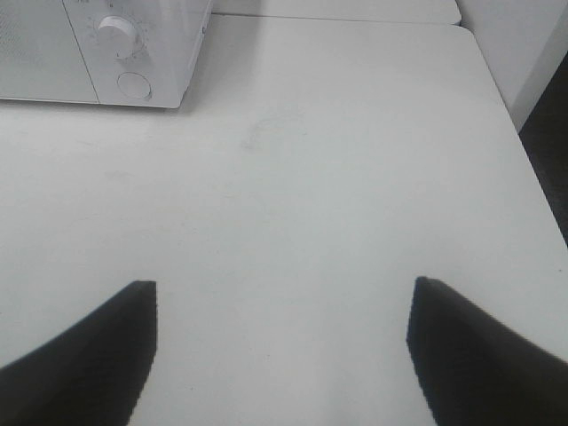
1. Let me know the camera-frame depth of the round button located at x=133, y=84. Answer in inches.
~19.3 inches
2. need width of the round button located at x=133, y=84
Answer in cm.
~3.6 centimeters
